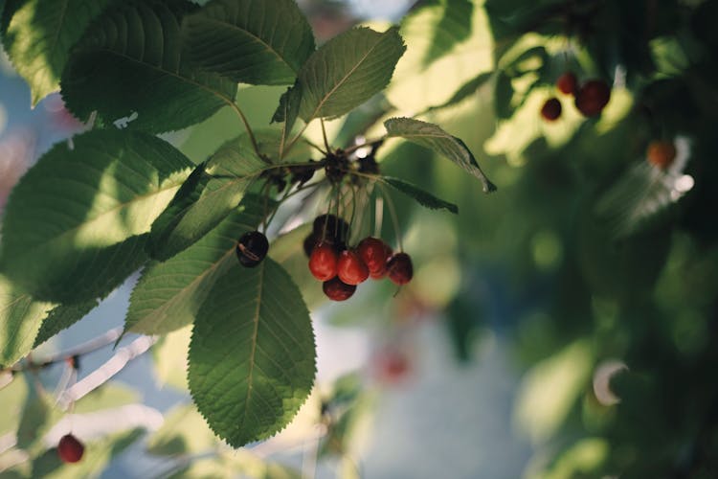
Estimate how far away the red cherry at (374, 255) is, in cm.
78.0
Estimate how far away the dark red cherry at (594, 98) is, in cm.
87.6
